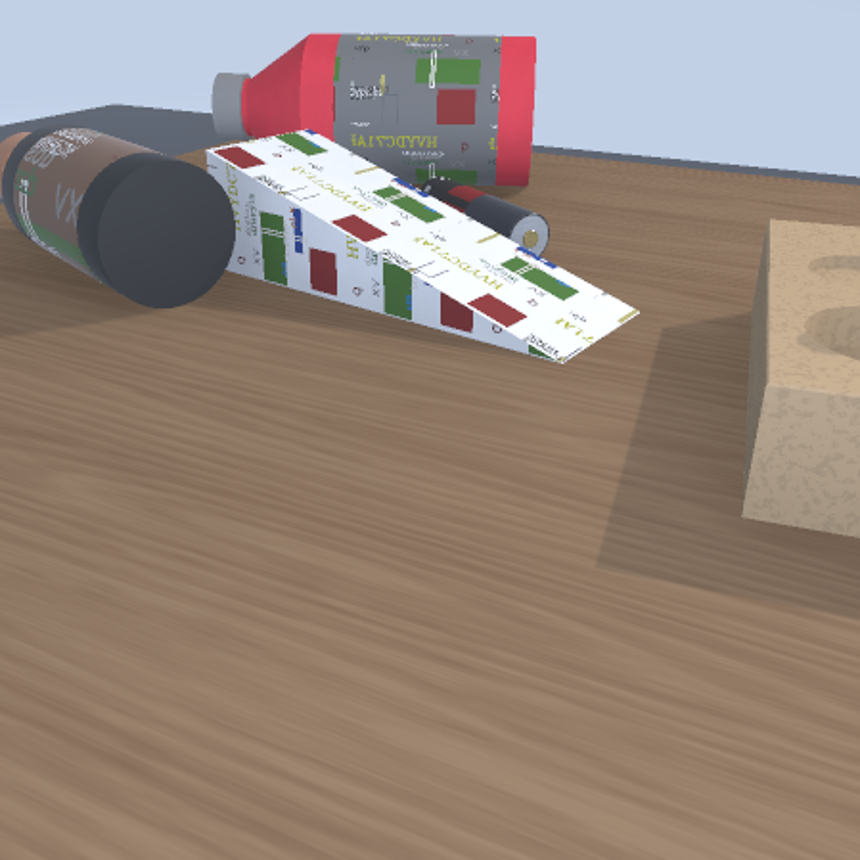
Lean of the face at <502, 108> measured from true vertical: 12 deg
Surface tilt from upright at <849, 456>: 0 deg
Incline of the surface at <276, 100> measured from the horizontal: 77 deg
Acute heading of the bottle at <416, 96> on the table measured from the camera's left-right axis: 4 deg
